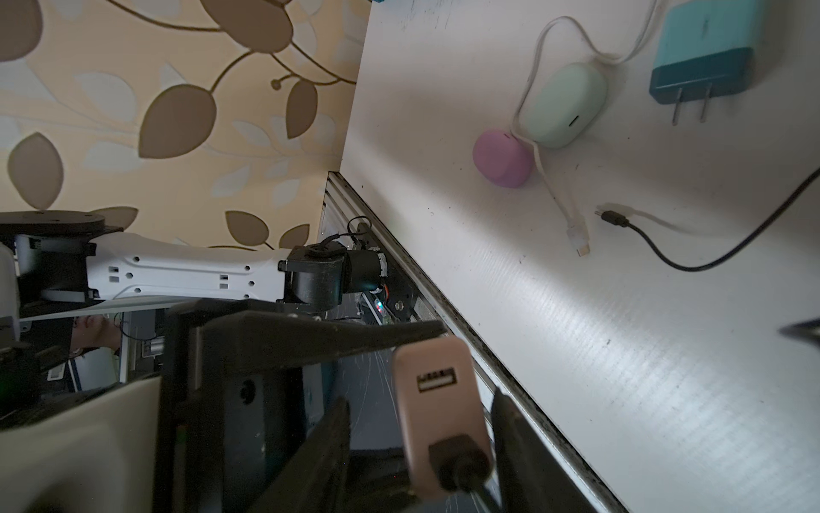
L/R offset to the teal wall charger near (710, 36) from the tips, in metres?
About 0.153 m right, I think.

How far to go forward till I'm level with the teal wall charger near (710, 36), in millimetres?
The teal wall charger near (710, 36) is 120 mm ahead.

